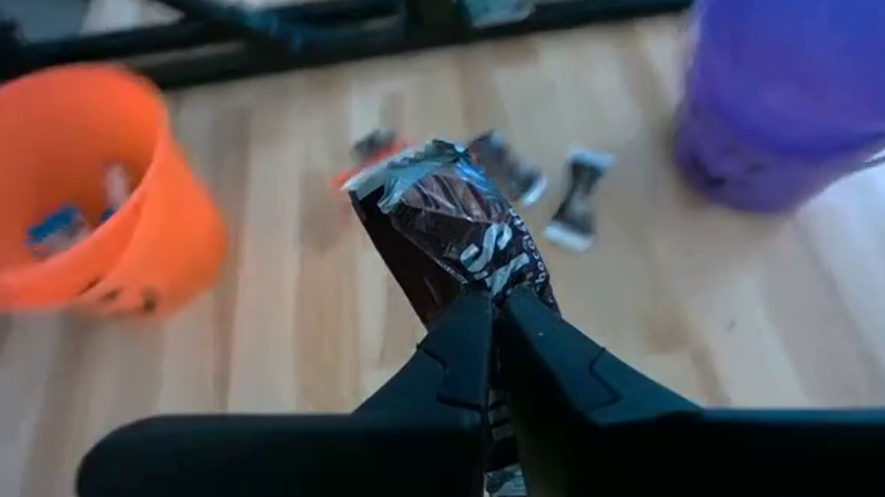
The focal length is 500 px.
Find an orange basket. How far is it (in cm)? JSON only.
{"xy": [86, 187], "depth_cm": 35.5}
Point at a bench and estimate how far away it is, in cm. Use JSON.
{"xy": [310, 324], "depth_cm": 33.8}
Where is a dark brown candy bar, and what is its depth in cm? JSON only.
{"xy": [458, 240], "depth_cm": 10.7}
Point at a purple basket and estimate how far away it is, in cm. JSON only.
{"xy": [813, 80], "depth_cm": 36.6}
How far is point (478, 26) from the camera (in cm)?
44.4
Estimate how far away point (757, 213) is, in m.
0.353
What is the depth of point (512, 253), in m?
0.111
